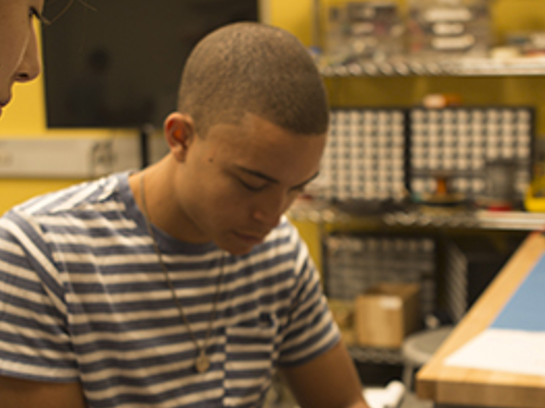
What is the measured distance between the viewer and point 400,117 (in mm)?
3466

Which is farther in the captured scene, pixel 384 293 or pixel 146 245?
pixel 384 293

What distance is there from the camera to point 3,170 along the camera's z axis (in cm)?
451

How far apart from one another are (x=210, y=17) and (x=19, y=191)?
4.80 feet

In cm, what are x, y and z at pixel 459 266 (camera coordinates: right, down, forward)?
(73, 24, 355)

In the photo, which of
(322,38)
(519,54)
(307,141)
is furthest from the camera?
(322,38)

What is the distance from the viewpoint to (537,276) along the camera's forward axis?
249cm

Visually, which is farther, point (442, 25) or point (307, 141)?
point (442, 25)

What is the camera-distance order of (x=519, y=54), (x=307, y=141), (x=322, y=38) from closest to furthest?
1. (x=307, y=141)
2. (x=519, y=54)
3. (x=322, y=38)

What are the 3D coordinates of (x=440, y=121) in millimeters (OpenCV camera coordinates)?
(630, -309, 3427)

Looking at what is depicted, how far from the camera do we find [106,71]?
3.92 m

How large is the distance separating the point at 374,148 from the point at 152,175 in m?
2.20

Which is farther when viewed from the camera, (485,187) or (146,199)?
(485,187)

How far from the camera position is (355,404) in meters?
1.48

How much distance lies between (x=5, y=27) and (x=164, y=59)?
312 centimetres

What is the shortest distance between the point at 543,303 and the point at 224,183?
1.16 m

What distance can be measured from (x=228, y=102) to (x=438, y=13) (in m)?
2.29

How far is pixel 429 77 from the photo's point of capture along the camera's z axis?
12.2 ft

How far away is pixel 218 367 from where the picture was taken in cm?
135

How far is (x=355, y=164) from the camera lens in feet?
11.6

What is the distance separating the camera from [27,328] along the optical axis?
1.22 meters

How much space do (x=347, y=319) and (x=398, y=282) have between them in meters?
0.31

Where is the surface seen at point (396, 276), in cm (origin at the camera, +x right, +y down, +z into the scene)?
(50, 29, 367)
